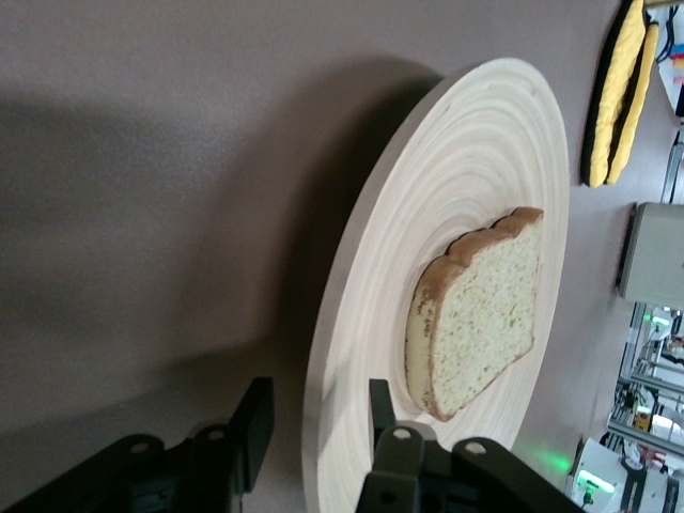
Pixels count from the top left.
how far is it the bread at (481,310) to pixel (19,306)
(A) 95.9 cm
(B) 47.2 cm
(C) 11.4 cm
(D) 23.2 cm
(D) 23.2 cm

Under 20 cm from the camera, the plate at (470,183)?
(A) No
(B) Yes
(A) No

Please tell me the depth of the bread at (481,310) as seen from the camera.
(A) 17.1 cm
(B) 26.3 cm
(B) 26.3 cm

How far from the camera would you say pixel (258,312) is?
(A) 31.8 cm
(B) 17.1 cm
(B) 17.1 cm

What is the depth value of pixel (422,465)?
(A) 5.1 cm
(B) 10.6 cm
(B) 10.6 cm

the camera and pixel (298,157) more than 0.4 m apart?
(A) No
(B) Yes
(A) No

